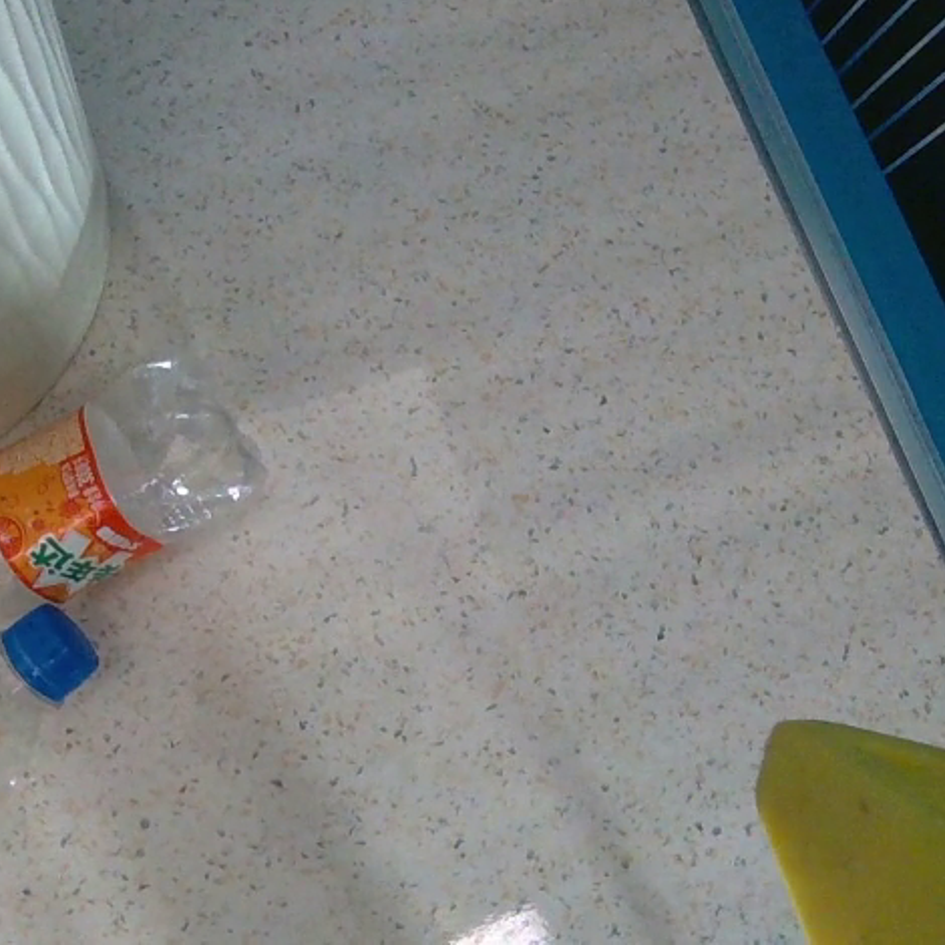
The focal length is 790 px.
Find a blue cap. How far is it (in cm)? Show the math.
Location: (47, 648)
Edge pixels: (21, 619), (78, 686)
Size in pixels = √((78 − 21)² + (686 − 619)²) = 88 px
Real size ≈ 2.9 cm
Depth = focal length × real size / size in pixels = 790 × 2.9 / 88 = 26.0 cm
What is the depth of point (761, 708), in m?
0.31
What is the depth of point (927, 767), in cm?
7.6
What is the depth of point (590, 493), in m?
0.32
